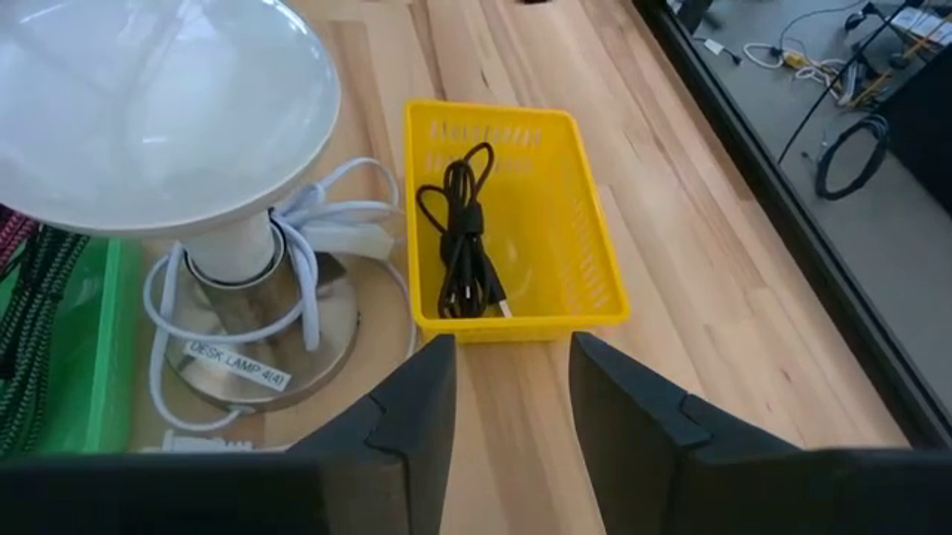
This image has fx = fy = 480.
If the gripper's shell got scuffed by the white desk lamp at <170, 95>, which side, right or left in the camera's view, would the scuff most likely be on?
Left.
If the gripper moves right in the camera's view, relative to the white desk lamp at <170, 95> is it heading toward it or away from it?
Away from it.
